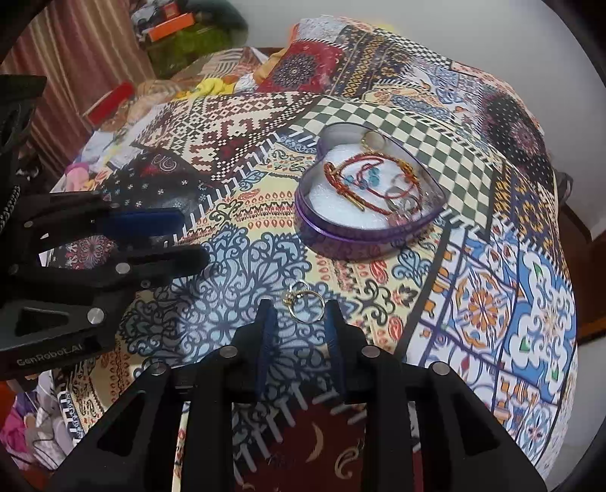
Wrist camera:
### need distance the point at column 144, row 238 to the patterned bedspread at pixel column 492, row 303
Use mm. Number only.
241

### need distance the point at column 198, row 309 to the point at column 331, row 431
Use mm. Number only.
95

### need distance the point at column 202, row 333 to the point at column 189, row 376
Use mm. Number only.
50

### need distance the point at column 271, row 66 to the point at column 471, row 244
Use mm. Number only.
596

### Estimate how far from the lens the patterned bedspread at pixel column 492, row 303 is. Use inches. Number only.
4.9

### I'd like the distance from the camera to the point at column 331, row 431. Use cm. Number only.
8.4

